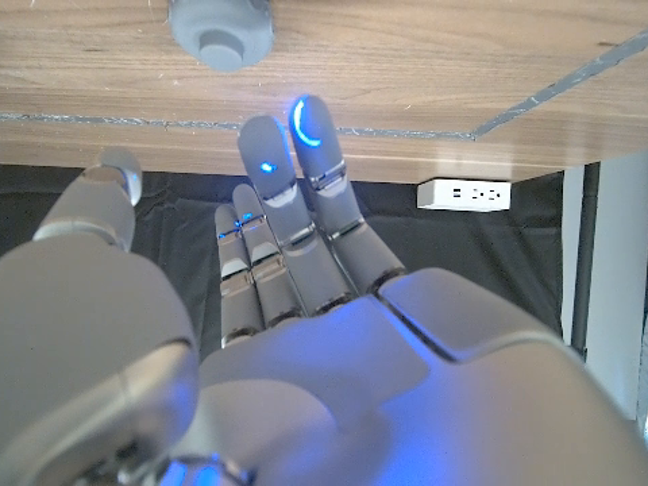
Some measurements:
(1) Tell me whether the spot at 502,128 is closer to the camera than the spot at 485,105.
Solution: No
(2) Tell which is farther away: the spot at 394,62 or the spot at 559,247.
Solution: The spot at 559,247
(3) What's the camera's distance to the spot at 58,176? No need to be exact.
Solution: Approximately 21 inches
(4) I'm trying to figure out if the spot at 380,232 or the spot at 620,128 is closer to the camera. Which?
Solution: The spot at 620,128
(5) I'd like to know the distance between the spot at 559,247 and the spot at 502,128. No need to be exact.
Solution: Approximately 15 inches
